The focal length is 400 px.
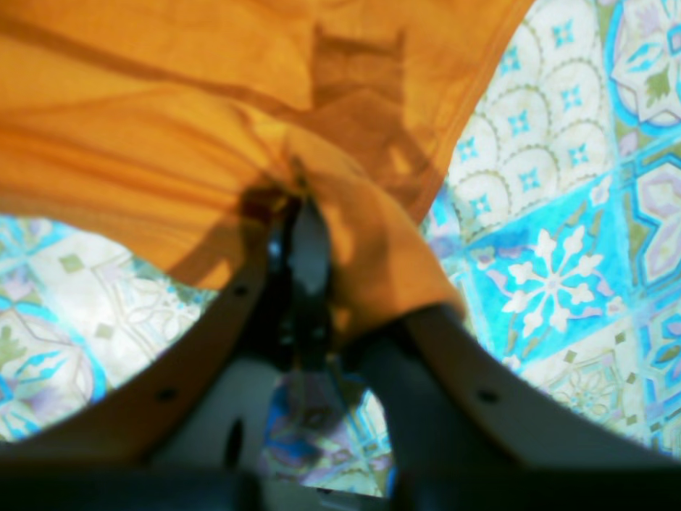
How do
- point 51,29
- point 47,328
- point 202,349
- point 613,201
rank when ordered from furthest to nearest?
point 613,201 → point 47,328 → point 51,29 → point 202,349

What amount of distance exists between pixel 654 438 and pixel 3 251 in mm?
397

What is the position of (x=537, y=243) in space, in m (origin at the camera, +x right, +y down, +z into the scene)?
(0.104, -0.006, 0.215)

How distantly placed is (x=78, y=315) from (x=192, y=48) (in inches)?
4.70

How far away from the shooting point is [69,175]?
135 millimetres

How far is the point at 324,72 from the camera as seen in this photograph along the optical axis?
15.1cm

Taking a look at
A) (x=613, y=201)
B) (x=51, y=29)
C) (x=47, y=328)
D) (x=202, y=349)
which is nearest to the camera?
(x=202, y=349)

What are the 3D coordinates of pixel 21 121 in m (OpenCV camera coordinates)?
(-0.106, -0.044, 0.126)

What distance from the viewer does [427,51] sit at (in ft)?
0.518

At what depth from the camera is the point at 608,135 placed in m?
0.207

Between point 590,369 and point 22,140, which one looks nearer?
point 22,140

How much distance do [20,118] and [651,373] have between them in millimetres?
357

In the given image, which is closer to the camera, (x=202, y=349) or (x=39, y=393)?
(x=202, y=349)

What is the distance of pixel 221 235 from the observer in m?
0.152

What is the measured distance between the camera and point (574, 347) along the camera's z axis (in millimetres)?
242

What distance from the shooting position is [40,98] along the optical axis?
0.124 meters

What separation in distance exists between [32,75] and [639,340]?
1.084ft

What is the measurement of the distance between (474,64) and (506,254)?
0.096 metres

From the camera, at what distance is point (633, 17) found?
0.630 ft

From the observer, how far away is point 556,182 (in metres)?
0.207

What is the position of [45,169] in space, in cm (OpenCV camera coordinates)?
(-10.3, -3.0, 13.3)

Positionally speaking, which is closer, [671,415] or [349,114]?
[349,114]

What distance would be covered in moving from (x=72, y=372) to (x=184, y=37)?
149mm
